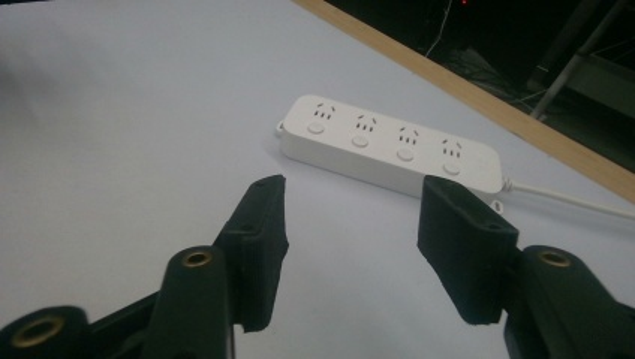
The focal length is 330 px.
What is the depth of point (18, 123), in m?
0.294
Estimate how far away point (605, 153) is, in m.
1.591
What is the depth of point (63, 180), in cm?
26.0
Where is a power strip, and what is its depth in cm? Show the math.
Pixel: (364, 145)
Opposite edges: (281, 121), (501, 185)
Size in the image = √((501 − 281)² + (185 − 121)²) = 229 px
Physical size ≈ 20.0 cm
Distance from the camera = focal length × physical size ÷ size in the image = 330 × 20.0 ÷ 229 = 28.8 cm
